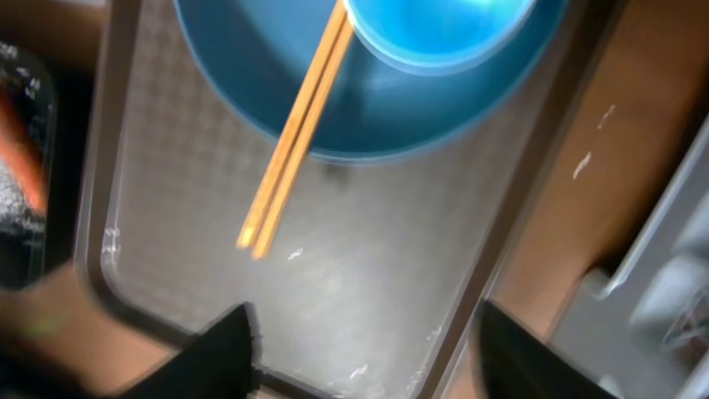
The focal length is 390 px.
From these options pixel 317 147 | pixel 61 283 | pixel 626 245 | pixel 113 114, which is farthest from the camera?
pixel 61 283

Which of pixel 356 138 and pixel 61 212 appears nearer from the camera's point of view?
pixel 356 138

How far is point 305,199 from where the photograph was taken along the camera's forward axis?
27.0 centimetres

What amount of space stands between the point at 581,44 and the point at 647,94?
0.148 ft

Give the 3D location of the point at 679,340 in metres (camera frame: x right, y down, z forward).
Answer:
(0.133, 0.058, 0.157)

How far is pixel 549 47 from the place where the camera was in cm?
21.5

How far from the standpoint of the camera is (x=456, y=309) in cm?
26.2

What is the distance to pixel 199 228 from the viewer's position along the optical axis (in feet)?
0.969

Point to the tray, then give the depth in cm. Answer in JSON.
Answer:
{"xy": [335, 277], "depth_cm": 27.8}

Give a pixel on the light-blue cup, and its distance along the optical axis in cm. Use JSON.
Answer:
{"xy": [443, 22], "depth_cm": 21.8}

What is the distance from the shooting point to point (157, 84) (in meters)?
0.276

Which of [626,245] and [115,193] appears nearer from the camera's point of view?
[626,245]

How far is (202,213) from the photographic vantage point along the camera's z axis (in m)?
0.292

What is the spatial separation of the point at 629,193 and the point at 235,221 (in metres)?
0.256

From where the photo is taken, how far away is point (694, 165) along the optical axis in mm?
178

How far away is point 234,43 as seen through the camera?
23.1 centimetres

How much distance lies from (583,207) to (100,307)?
1.216 feet

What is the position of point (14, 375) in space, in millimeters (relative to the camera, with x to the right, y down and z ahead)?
(-319, 166, 368)

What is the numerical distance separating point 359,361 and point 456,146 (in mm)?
171
